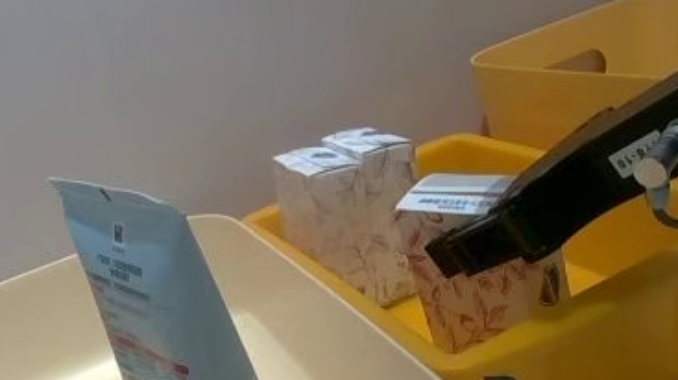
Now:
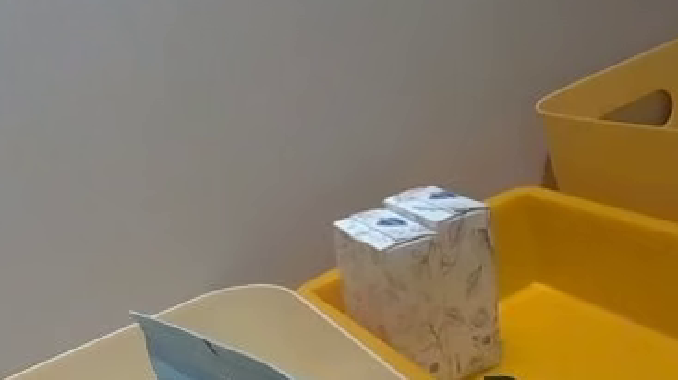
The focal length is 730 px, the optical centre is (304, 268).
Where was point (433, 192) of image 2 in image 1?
[366, 131]
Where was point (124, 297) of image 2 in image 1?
hidden
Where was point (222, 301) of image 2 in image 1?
hidden
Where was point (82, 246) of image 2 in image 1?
[41, 174]
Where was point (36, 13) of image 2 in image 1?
out of view
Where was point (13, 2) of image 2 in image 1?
out of view
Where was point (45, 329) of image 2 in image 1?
[7, 250]
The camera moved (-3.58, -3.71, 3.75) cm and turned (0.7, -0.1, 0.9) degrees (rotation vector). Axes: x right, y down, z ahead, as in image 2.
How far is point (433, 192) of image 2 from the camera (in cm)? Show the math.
In image 1: (366, 131)
Lens distortion: small
Corrected for the turn = (366, 131) rotated by (-0.7, 0.1, -0.9) degrees = (365, 139)
Disparity in x = 365 - 433 = -68 px
Pixels from centre = 365 - 304 = 61 px
Depth = (focal length * move right - pixels from centre * move ahead) / disparity = (730 * (-3.58) - 61 * 3.75) / (-68) = (-2613.4 - 228.75) / (-68) = -2842.15 / (-68) = 41.8 cm
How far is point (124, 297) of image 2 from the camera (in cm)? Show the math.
In image 1: hidden, so can't triangulate
Estimated depth ~ 42.5 cm
